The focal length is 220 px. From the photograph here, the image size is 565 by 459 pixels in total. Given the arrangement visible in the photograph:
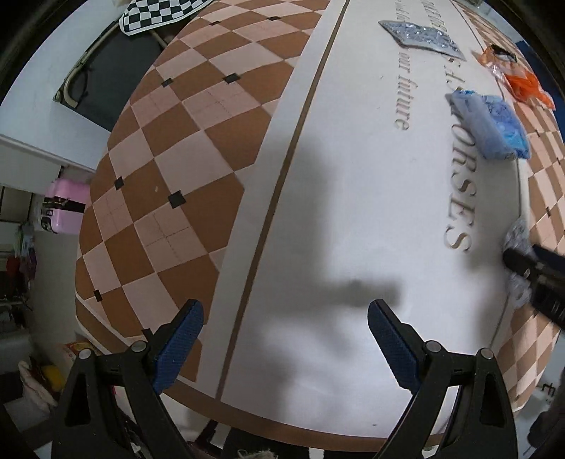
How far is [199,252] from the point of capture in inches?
5.79

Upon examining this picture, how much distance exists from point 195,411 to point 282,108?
0.273 m

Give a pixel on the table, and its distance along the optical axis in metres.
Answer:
[176, 169], 0.156 metres

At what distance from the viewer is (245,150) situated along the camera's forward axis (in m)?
0.150

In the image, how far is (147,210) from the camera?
0.156 m

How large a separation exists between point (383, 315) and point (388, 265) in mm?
50

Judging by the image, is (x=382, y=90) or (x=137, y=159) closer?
(x=382, y=90)

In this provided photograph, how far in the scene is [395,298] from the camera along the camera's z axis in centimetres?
12.7

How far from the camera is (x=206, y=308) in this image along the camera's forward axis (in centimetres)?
14.3

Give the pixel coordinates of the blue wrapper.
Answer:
[491,123]

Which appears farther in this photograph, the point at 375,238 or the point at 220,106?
the point at 220,106

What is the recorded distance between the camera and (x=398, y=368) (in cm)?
6.8

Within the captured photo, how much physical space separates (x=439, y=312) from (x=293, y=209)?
13.0 centimetres

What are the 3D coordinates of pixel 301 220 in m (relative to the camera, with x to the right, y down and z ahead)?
(0.011, -0.012, 0.140)

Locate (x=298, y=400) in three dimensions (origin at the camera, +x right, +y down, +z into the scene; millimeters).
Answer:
(11, 122, 130)

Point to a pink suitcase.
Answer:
(65, 209)

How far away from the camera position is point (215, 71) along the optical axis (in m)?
0.164

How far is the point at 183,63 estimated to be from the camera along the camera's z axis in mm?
174

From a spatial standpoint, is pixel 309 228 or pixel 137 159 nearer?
pixel 309 228

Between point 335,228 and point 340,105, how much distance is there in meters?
0.099
